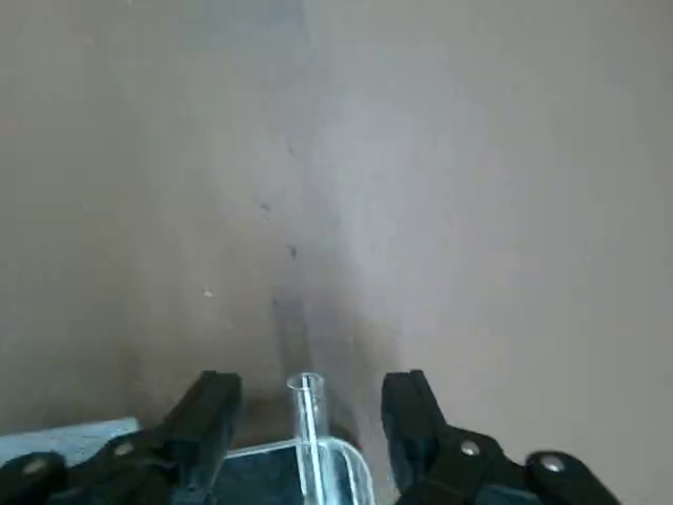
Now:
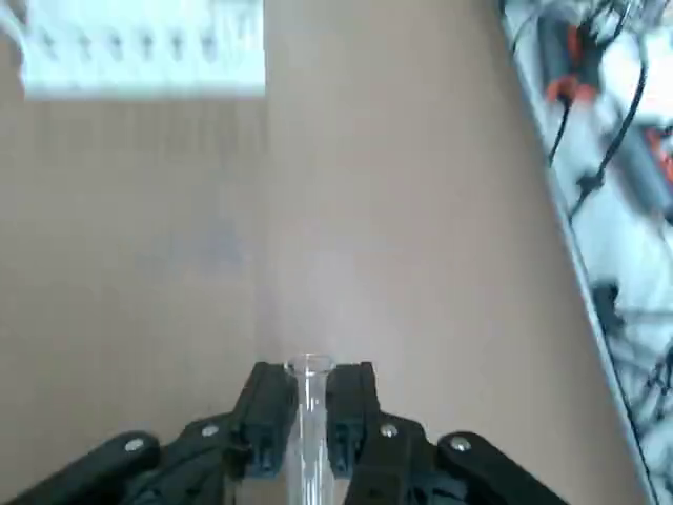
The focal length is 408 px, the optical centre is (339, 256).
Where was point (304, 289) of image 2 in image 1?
[390, 52]
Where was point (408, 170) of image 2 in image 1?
out of view
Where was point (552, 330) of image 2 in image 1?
out of view
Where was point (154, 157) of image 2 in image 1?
out of view
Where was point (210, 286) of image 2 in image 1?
[269, 51]
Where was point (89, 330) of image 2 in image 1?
[124, 110]
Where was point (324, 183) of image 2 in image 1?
out of view
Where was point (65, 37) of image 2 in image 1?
out of view
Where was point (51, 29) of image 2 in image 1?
out of view
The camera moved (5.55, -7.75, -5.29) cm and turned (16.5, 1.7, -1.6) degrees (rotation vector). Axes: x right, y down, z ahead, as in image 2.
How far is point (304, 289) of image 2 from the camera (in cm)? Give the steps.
Same point in image 1: (390, 52)
Lens distortion: small
With the camera's turn undone = (390, 52) rotated by (-16.5, -1.7, 1.6) degrees = (377, 185)
Shift in y = 185 - 289 = -104 px
Pixels from centre = 185 - 256 = -71 px
Depth = (focal length * move down - pixels from centre * move ahead) / shift = (408 * (-7.75) - (-71) * (-5.29)) / (-104) = (-3162 - 375.59) / (-104) = -3537.59 / (-104) = 34.0 cm
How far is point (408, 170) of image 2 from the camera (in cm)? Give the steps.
Same point in image 1: out of view, so can't triangulate
Depth by eye ~ 37.7 cm
